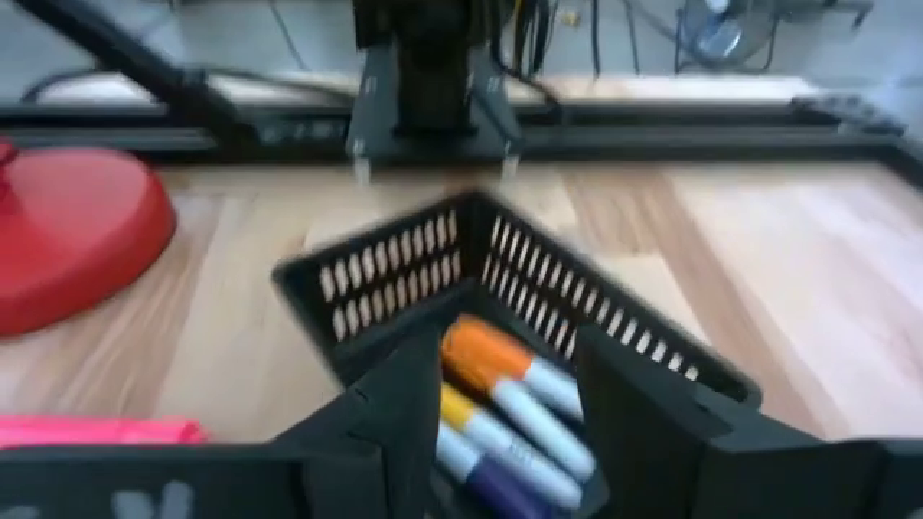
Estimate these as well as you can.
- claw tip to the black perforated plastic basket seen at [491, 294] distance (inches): 6
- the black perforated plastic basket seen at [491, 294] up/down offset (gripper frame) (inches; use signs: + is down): 2
